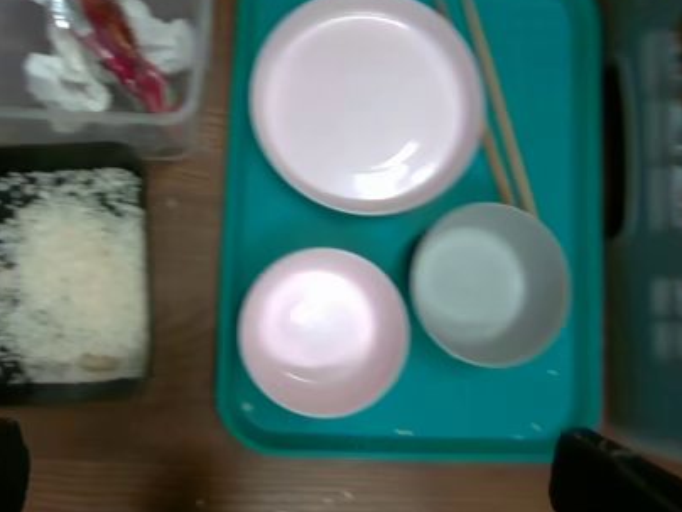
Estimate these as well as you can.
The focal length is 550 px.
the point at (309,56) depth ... 44.5 centimetres
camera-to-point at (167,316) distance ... 42.1 centimetres
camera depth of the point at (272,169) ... 44.1 centimetres
